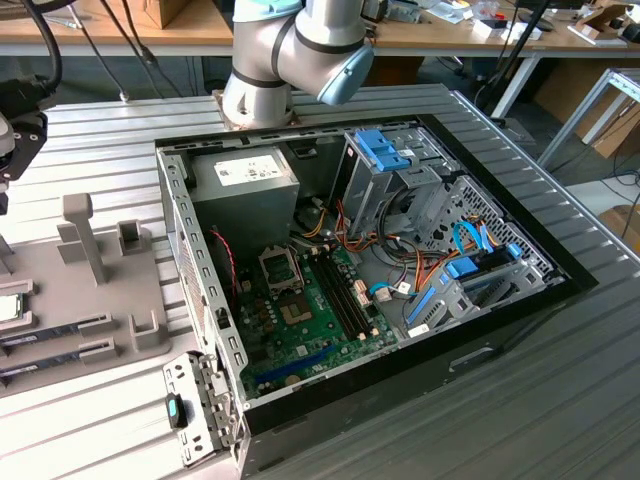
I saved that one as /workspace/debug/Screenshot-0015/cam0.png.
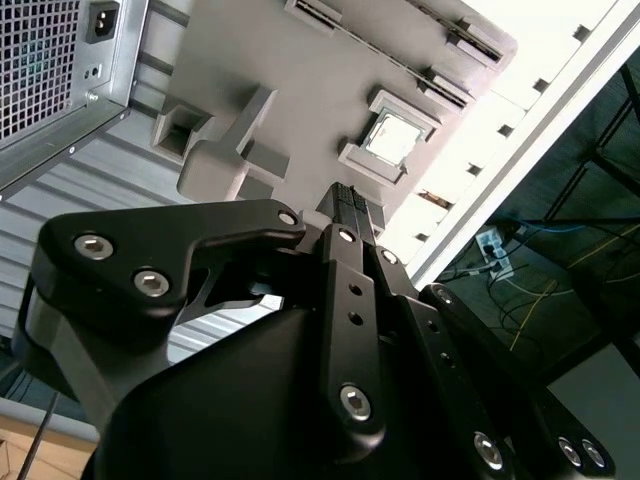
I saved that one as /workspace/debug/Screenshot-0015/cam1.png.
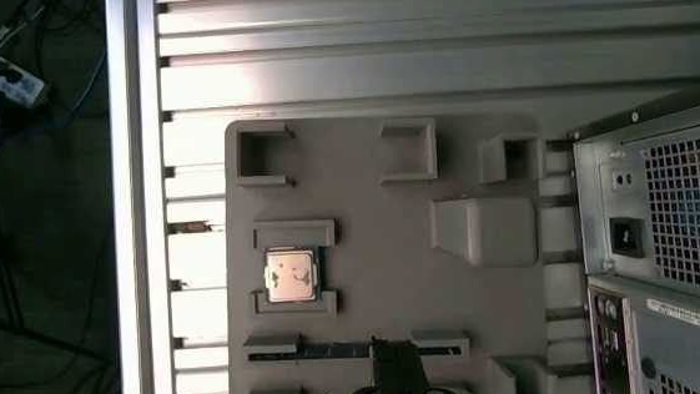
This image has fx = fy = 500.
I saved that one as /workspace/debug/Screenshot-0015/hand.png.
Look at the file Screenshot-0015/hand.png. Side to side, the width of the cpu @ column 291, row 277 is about 0.034 m.
